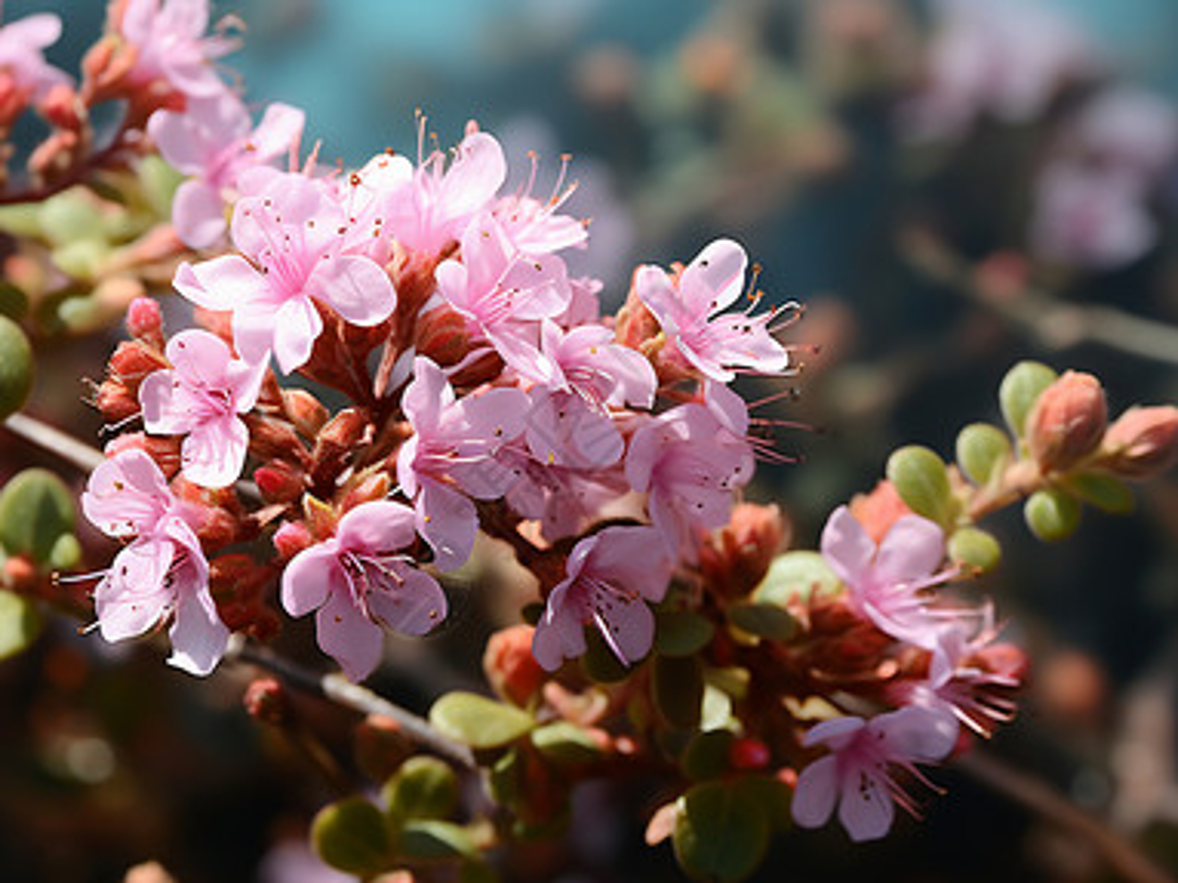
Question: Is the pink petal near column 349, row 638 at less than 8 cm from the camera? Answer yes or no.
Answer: No.

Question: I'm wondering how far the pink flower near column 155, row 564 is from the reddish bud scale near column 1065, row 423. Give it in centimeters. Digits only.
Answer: 7.5

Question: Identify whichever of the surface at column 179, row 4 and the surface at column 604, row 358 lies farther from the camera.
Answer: surface at column 179, row 4

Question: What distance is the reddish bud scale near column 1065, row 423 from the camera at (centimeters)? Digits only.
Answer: 18.1

